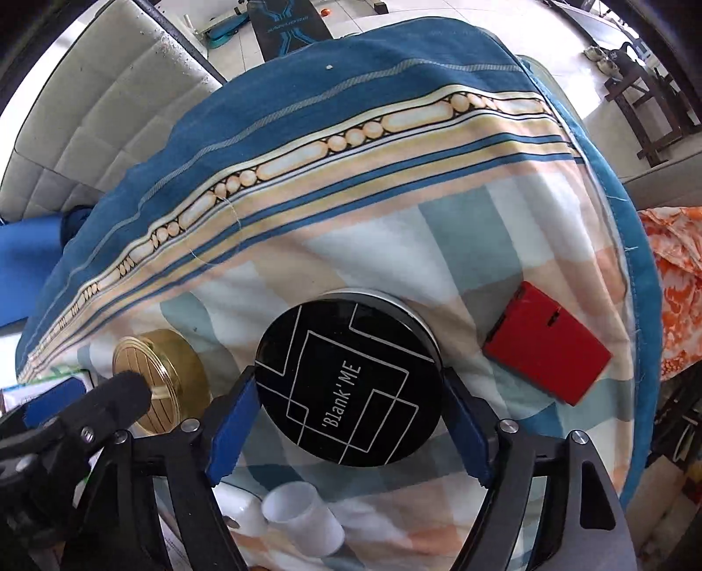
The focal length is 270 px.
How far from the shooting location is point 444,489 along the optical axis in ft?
0.354

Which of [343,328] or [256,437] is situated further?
[256,437]

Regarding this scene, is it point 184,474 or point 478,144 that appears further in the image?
point 478,144

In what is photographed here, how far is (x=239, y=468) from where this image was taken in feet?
0.417

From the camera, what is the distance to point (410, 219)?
90 mm

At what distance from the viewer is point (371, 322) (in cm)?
8.1

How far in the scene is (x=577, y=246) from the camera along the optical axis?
78 mm

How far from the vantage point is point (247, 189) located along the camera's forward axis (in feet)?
0.322

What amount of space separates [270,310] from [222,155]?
0.073 meters

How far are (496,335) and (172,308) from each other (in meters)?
0.151

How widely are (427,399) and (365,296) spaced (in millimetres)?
41

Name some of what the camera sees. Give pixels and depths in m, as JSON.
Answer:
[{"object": "black round tin", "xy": [348, 382], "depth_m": 0.086}, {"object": "red flat box", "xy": [546, 346], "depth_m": 0.085}]

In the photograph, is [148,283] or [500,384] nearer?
[500,384]

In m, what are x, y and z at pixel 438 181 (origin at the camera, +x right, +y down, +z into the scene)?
(0.032, -0.042, 0.086)

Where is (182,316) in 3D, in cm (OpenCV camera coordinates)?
(-8.5, 0.9, 12.0)

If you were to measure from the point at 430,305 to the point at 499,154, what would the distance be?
0.210 feet

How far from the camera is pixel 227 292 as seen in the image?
111mm

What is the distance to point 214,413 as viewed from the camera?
7.6 cm
